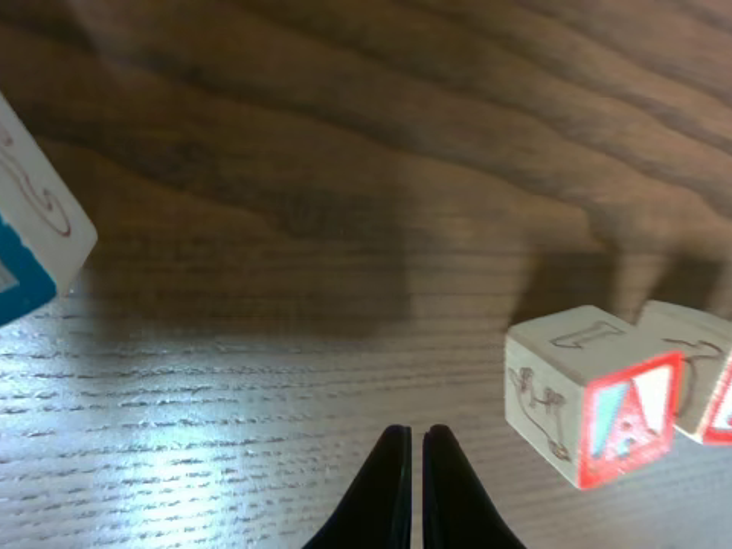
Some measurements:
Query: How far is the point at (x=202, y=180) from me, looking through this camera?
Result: 93 millimeters
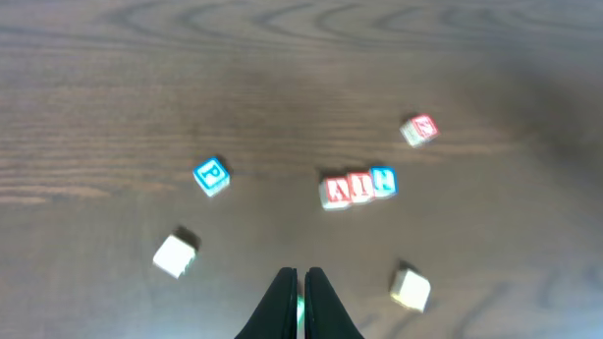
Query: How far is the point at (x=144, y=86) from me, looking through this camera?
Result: 406 millimeters
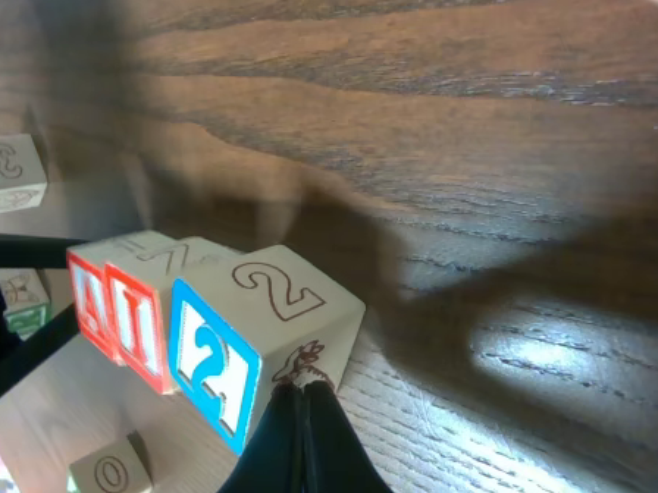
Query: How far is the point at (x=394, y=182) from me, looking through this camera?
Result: 92 millimeters
